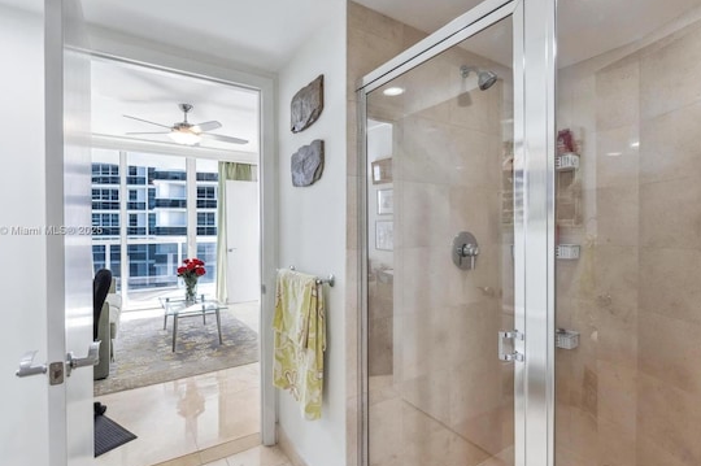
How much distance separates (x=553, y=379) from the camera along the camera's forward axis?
3.12 ft

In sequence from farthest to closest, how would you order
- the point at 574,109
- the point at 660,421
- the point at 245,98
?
1. the point at 245,98
2. the point at 660,421
3. the point at 574,109

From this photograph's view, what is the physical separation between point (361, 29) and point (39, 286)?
1891mm

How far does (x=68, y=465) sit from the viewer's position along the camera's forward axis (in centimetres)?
92

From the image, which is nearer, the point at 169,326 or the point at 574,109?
the point at 574,109

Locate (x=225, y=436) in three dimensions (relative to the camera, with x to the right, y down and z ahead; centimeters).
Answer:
(-80, 129, 222)

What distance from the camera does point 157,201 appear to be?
541 centimetres

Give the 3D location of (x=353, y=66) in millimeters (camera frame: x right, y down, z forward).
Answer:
(15, -746, 1553)

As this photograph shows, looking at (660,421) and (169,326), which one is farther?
(169,326)

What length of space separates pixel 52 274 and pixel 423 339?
136cm

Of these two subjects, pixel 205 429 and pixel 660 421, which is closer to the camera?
pixel 660 421

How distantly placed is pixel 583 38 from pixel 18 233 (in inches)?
91.5

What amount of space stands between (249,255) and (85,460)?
4.67 meters

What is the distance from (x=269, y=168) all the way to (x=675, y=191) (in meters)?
1.87

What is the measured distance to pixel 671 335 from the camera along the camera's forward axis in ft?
3.94

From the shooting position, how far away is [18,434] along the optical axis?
1565 millimetres

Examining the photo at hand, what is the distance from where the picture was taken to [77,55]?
1.15 meters

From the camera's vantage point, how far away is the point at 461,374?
1509 millimetres

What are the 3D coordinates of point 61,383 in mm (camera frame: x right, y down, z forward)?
(-734, 382, 888)

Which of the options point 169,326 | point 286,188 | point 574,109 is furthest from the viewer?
point 169,326

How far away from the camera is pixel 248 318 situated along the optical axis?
4817 millimetres

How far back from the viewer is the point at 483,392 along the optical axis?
4.51ft

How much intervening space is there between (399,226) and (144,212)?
5028 millimetres
